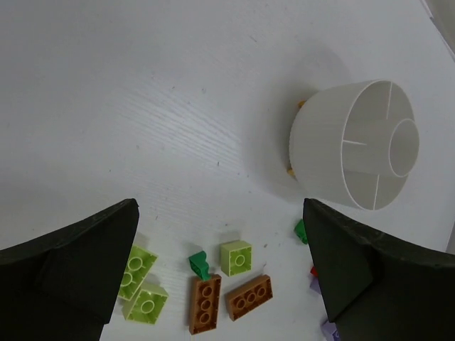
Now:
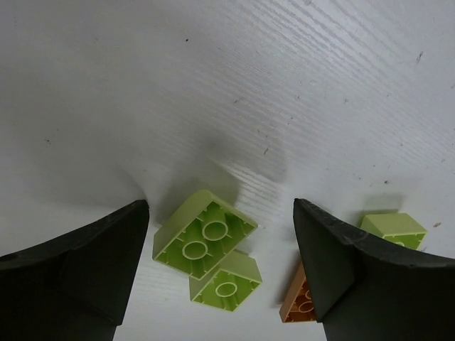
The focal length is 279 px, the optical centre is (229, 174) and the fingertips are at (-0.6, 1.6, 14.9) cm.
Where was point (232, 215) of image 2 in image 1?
[143, 252]
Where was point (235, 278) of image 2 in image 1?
[152, 295]
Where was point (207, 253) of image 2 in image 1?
[132, 281]
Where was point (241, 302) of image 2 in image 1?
[158, 315]
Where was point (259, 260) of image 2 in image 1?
[166, 288]
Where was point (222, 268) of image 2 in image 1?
[143, 289]
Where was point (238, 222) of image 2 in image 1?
[147, 256]
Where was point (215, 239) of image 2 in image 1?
[135, 269]
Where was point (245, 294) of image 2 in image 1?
[160, 308]
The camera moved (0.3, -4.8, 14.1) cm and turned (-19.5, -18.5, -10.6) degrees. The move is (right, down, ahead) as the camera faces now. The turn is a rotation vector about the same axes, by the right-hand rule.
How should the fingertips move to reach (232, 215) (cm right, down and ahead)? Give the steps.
In image 1: (143, 252)
Lens distortion: small
With the camera's turn undone = (143, 252) rotated by (19.5, 18.5, 10.6) degrees = (234, 146)
Disparity in y = 146 - 215 = -69 px
Pixels from centre = 146 - 174 = -28 px
Depth = (focal length * move down - pixels from centre * move ahead) / disparity = (279 * (-4.8) - (-28) * 14.1) / (-69) = (-1339.2 - (-394.8)) / (-69) = -944.4 / (-69) = 13.7 cm
Right of the camera = (x - centre x) * depth / focal length = (232 - 229) * 13.7 / 279 = 0.1 cm
Down from the camera = (y - centre y) * depth / focal length = (215 - 174) * 13.7 / 279 = 2.0 cm
Offset = (right, down, depth) - fingertips = (0.1, 2.0, 13.7) - (-0.6, 1.6, 14.9) = (0.7, 0.4, -1.2) cm
Between the fingers? yes
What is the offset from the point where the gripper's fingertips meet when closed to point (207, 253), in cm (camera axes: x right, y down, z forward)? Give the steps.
In image 1: (132, 281)
Lens distortion: small
With the camera's turn undone = (132, 281) rotated by (19.5, 18.5, 10.6) degrees = (221, 169)
Disparity in y = 169 - 253 = -84 px
Pixels from centre = 169 - 174 = -5 px
Depth = (focal length * move down - pixels from centre * move ahead) / disparity = (279 * (-4.8) - (-5) * 14.1) / (-84) = (-1339.2 - (-70.5)) / (-84) = -1268.7 / (-84) = 15.1 cm
Right of the camera = (x - centre x) * depth / focal length = (207 - 229) * 15.1 / 279 = -1.2 cm
Down from the camera = (y - centre y) * depth / focal length = (253 - 174) * 15.1 / 279 = 4.3 cm
Offset = (right, down, depth) - fingertips = (-1.2, 4.3, 15.1) - (-0.6, 1.6, 14.9) = (-0.6, 2.7, 0.2) cm
Between the fingers? no
